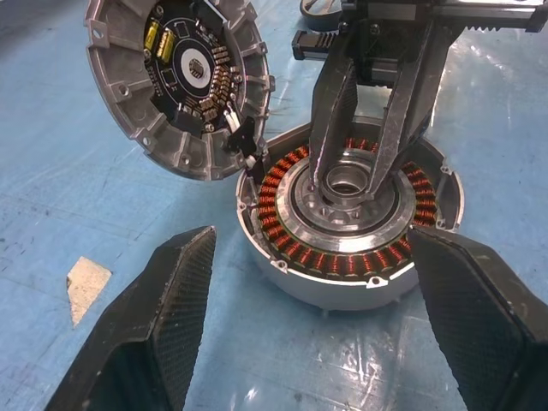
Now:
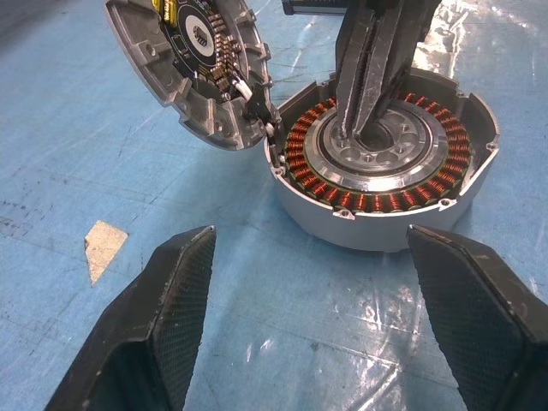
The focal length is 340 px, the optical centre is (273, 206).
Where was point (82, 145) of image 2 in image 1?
[66, 173]
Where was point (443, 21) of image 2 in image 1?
hidden
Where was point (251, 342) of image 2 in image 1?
[235, 392]
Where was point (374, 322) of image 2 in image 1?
[356, 372]
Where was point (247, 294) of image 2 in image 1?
[231, 341]
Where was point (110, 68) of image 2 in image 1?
[96, 92]
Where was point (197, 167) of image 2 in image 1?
[183, 202]
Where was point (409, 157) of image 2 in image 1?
moved
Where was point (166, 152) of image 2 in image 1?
[152, 185]
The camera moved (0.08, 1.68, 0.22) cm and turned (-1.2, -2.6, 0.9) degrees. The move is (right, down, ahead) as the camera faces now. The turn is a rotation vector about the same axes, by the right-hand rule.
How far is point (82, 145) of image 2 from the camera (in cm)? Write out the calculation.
Same point in image 1: (66, 173)
Lens distortion: small
Without the rotation = (66, 173) rotated by (1.2, 2.6, -0.9) degrees = (86, 170)
Shift in y = 170 - 145 = 25 px
Pixels from centre = 170 - 206 = -36 px
Depth = (focal length * move down - pixels from centre * move ahead) / shift = (340 * 1.68 - (-36) * 0.22) / 25 = (571.2 - (-7.92)) / 25 = 579.12 / 25 = 23.2 cm
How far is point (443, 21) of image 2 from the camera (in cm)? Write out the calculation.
Same point in image 1: hidden, so can't triangulate
Estimated depth ≈ 25.2 cm
